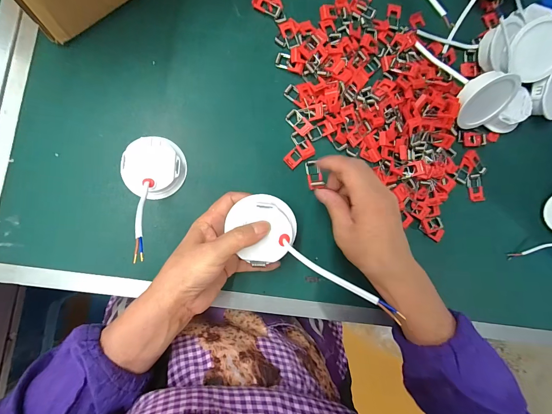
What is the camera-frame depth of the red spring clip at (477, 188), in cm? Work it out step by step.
Edges: (473, 175), (477, 202)
Physical size across the view: about 3.7 cm
Size in pixels = sqrt((477 - 473)^2 + (202 - 175)^2) = 27 px
Focal length: about 280 px
Depth = focal length * physical size / size in pixels = 280 * 3.7 / 27 = 38.4 cm
